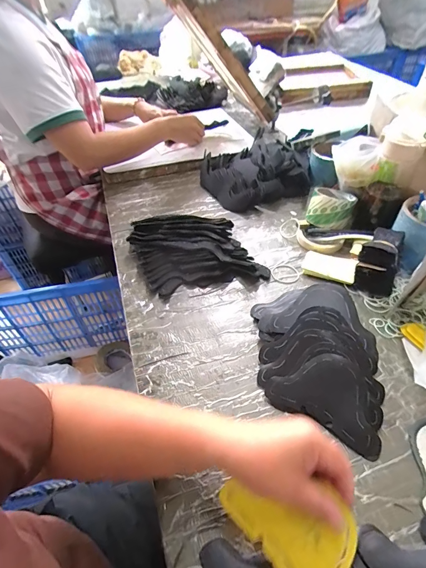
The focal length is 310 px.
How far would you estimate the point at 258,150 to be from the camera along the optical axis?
2.561 ft

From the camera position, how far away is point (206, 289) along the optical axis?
0.557 metres

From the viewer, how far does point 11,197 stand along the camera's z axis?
121.6 cm

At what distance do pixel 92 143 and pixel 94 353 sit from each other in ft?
1.965

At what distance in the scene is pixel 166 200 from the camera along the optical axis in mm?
755

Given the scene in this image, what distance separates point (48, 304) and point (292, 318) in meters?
0.667

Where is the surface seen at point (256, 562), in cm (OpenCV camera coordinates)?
(4.2, 27.0, 30.5)

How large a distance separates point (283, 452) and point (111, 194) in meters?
0.693

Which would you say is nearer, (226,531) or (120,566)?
(226,531)

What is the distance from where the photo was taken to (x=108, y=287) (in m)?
0.834

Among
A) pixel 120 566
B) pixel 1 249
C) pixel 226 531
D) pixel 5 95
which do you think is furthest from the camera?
pixel 1 249

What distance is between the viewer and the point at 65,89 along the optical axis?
630mm

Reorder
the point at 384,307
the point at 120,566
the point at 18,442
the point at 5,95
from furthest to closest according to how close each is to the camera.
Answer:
the point at 5,95 → the point at 384,307 → the point at 120,566 → the point at 18,442

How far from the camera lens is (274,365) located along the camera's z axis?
43.3 cm

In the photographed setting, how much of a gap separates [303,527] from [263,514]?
3.6 cm

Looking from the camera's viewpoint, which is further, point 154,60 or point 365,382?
point 154,60

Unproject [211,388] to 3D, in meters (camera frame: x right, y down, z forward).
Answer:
(-0.003, 0.143, 0.431)

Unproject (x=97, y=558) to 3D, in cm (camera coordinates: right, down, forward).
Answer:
(-12.5, 29.8, 34.2)

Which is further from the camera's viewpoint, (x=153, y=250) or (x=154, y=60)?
(x=154, y=60)

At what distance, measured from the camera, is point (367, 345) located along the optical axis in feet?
1.408

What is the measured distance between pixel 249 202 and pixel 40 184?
1.776 feet

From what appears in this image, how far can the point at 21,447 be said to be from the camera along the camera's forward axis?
27.1cm

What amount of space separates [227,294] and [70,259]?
2.265ft
